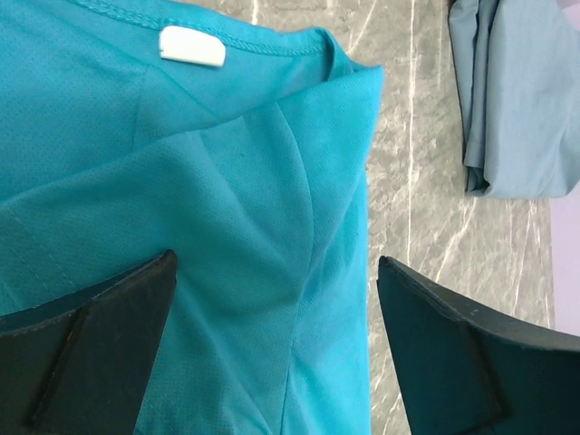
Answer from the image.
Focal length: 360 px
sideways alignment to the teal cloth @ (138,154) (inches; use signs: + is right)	-2.0
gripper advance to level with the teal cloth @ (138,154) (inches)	0.8
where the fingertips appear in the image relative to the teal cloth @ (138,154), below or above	below
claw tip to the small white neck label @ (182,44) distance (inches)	3.9
